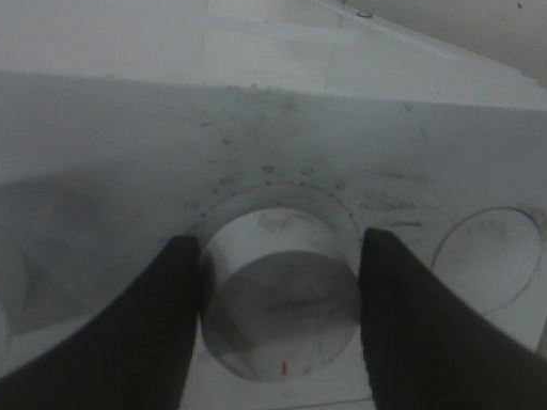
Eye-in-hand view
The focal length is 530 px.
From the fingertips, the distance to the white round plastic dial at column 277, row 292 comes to 8 millimetres.
